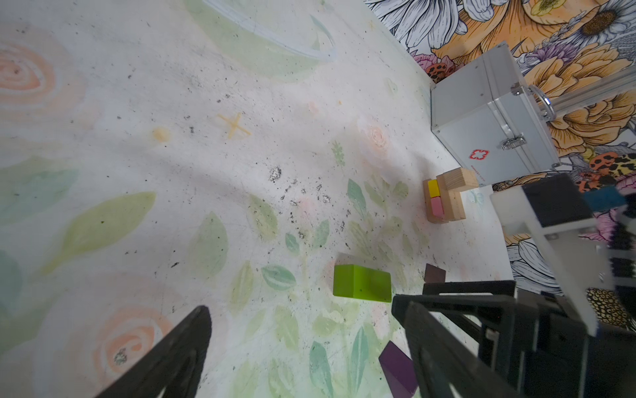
Whats the length of the lime-green block near (360, 284)
(in cm) 6.6 centimetres
Pick the nearer of the lime-green block near (360, 284) and the dark-brown block near (435, 273). the lime-green block
camera to the silver metal case distance pls
(in cm) 49.4 centimetres
